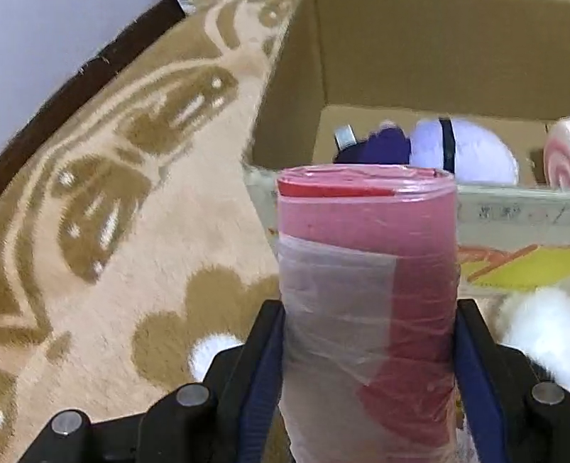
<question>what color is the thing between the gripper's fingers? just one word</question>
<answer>pink</answer>
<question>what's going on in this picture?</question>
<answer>a gripper with dark fingers has a pink, plastic-wrapped item in front of an open cardboard box with a few purple and pink things inside, all on a fuzzy tan and brown patterned surface.</answer>
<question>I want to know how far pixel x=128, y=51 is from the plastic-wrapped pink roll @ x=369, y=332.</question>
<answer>That's roughly 130.5cm.</answer>
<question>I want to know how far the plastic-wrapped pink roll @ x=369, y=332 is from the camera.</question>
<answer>10.6cm.</answer>
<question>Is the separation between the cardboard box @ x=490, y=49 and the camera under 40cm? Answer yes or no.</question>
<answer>Yes</answer>
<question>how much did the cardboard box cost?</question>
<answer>i can't tell its price from a photo.</answer>
